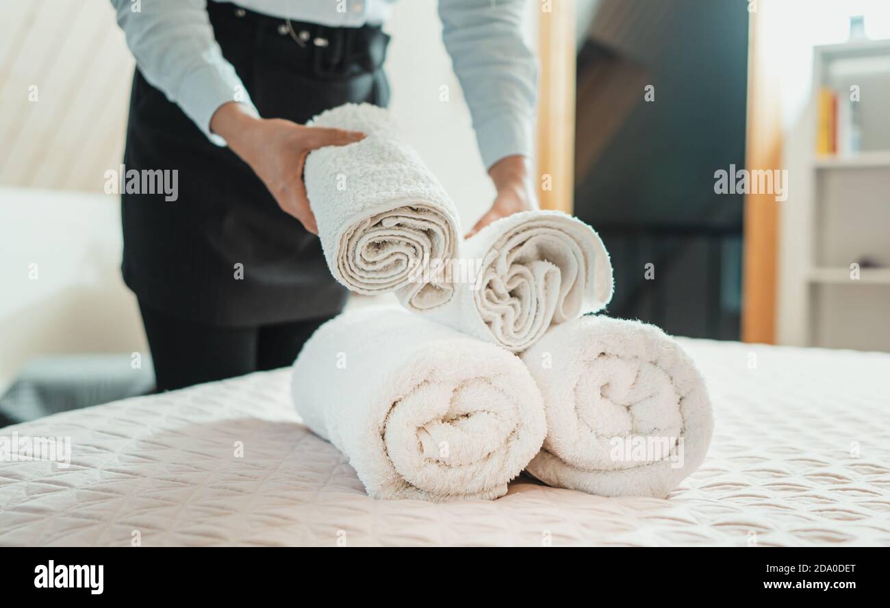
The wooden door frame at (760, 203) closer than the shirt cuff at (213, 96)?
no
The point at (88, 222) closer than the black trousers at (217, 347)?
no
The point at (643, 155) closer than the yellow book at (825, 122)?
no
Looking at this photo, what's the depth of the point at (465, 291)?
The point at (465, 291) sits 1.39m from the camera.
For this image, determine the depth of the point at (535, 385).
The estimated depth of the point at (535, 385) from the camera is 1.34m.
